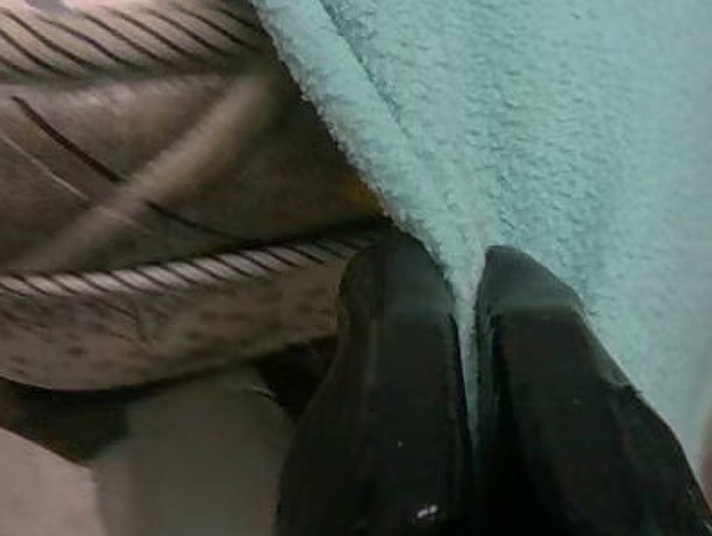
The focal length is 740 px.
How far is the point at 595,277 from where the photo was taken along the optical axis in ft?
0.347

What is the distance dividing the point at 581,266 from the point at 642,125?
0.092ft

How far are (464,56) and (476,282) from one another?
0.036 metres

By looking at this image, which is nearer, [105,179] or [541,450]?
[541,450]

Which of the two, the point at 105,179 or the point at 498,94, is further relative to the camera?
the point at 105,179

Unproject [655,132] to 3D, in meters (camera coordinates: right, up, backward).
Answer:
(0.049, 0.022, -0.115)

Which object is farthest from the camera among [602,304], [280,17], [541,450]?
[602,304]

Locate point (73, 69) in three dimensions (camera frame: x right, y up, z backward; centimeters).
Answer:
(-4.5, 3.2, -11.8)

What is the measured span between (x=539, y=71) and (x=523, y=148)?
1.4 centimetres

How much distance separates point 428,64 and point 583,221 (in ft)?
0.114

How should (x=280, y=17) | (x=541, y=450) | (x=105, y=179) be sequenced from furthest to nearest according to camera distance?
(x=105, y=179), (x=280, y=17), (x=541, y=450)

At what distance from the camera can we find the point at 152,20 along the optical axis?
0.361 feet

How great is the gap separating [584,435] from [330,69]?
0.048 m

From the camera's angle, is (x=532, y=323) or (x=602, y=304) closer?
(x=532, y=323)

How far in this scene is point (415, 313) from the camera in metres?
0.071

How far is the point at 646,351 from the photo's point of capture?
11.0 cm

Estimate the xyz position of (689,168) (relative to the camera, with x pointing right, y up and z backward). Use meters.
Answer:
(0.056, 0.017, -0.119)

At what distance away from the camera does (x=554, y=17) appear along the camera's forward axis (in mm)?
110

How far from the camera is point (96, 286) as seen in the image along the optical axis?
15.4 cm

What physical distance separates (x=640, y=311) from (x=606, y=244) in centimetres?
1.2

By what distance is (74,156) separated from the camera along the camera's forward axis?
0.417ft

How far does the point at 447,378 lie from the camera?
0.065 meters

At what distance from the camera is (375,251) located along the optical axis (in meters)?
0.081
